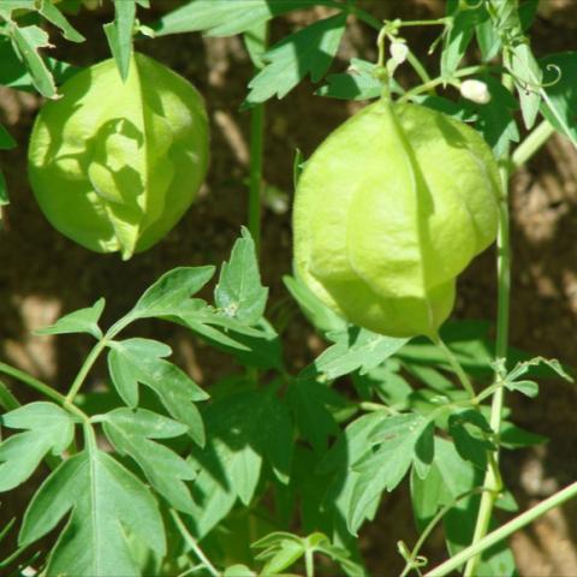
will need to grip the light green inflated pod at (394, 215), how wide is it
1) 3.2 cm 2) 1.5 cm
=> 1
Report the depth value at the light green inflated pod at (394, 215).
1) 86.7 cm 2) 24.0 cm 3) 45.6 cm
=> 2
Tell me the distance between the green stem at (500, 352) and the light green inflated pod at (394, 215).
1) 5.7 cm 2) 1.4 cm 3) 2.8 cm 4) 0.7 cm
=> 1
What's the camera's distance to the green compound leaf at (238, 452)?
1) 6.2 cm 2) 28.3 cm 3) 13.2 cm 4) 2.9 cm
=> 2
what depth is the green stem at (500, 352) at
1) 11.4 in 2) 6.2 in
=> 1
